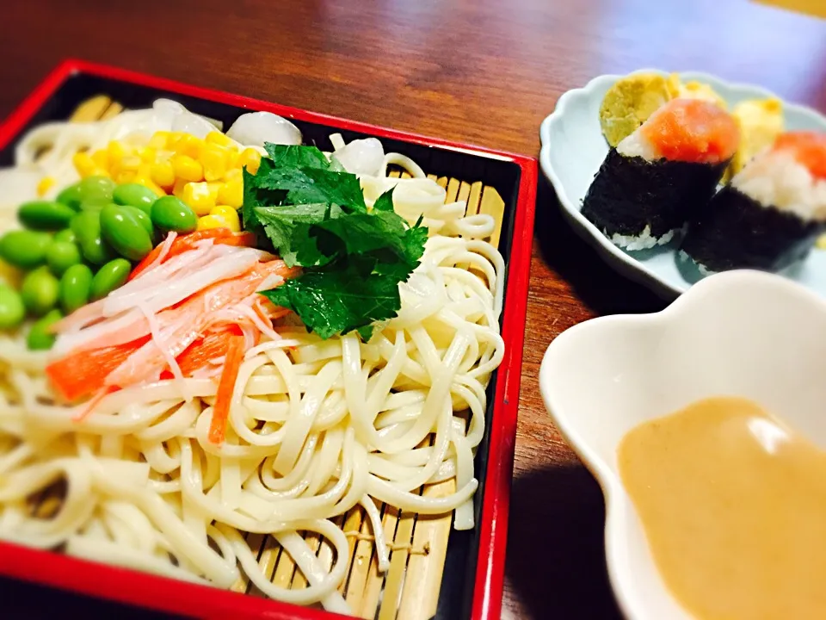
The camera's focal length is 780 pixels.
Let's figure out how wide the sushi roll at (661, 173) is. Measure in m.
0.038 metres
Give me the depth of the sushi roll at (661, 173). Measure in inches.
11.4 inches
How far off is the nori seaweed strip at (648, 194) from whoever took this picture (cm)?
29.5 centimetres
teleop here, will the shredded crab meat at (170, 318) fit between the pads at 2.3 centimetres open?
Nope
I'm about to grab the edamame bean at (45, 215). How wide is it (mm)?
8 millimetres
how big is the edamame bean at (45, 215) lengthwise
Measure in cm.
1.5 centimetres
